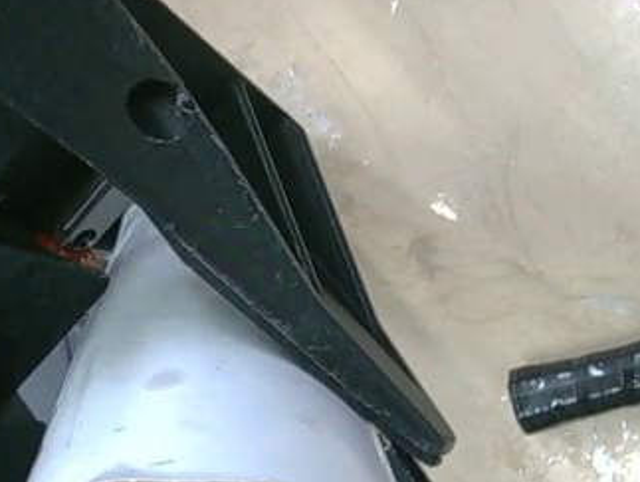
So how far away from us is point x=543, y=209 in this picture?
37.6 cm.
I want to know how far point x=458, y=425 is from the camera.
Depth: 38.2 cm.
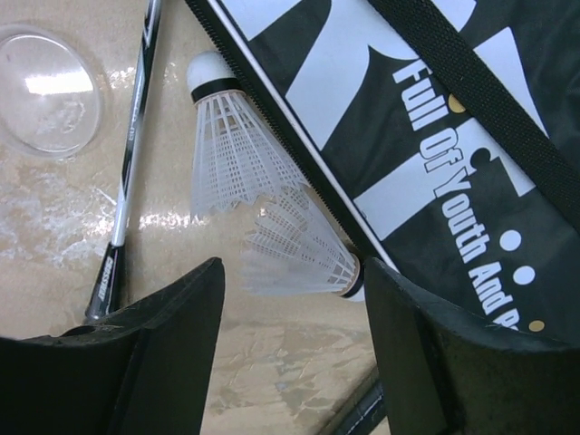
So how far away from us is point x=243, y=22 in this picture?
15.6 cm.
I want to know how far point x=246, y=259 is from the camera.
Depth: 22.5 cm.
